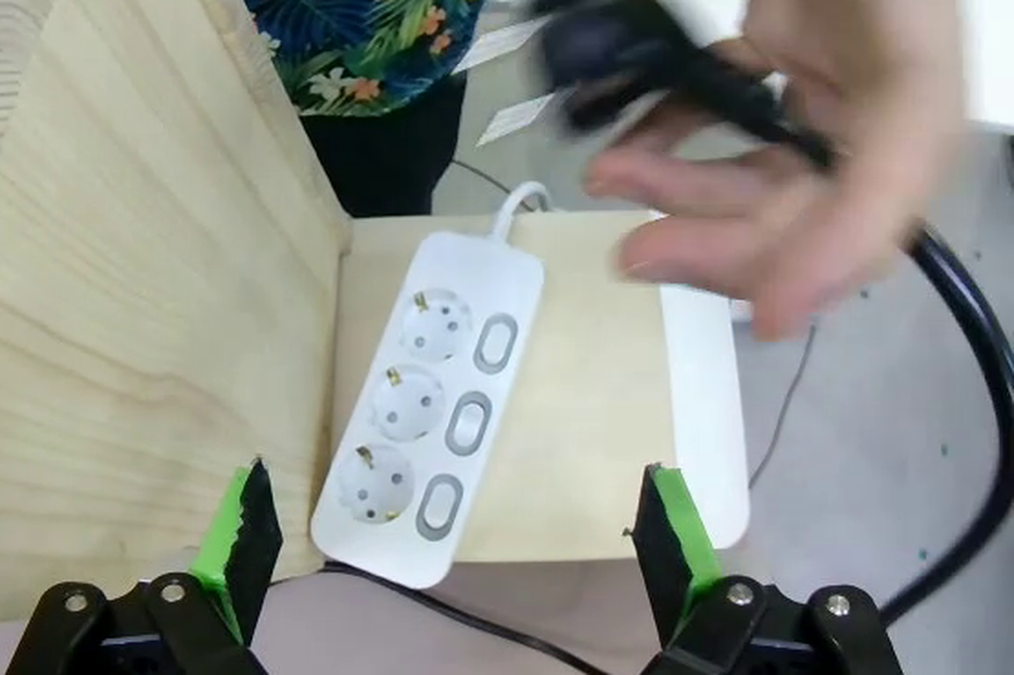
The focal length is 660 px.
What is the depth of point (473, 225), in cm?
36.7
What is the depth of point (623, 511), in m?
0.322
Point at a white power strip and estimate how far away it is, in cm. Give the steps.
Location: (410, 461)
Opposite edges: (371, 571), (488, 236)
Span in the image = √((488 - 371)² + (571 - 236)²) = 355 px
Physical span ≈ 17.6 cm
Depth = focal length × physical span / span in the image = 660 × 17.6 / 355 = 32.7 cm
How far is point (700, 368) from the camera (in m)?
0.343
